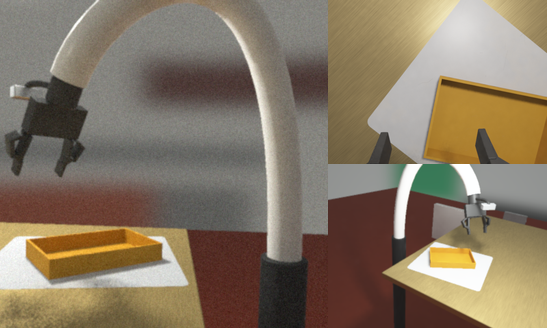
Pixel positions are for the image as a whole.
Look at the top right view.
### Estimate, in the real 3D scene, the distance from the tray at column 491, row 112 to point column 486, row 37. Reply in plain English.
The real-world distance between the tray at column 491, row 112 and point column 486, row 37 is approximately 0.152 m.

### Along the viewing direction, how far away is point column 419, row 99? Reply in plain English.
Point column 419, row 99 is at a depth of 0.321 m.

### In this picture, how far from the camera is point column 474, row 40? Reply in plain English.
The distance between the lens and point column 474, row 40 is 0.309 m.

### How far away does the tray at column 491, row 112 sit from the point where this was shot? Reply in plain English.
The tray at column 491, row 112 is at a depth of 0.316 m.

### How distant is point column 418, row 148 from point column 388, row 114? Reply in plain English.
Going straight from point column 388, row 114 to point column 418, row 148 covers 0.095 m.

### I want to know how far point column 418, row 148 is from the camera. Reply in plain English.
Point column 418, row 148 is at a depth of 0.329 m.

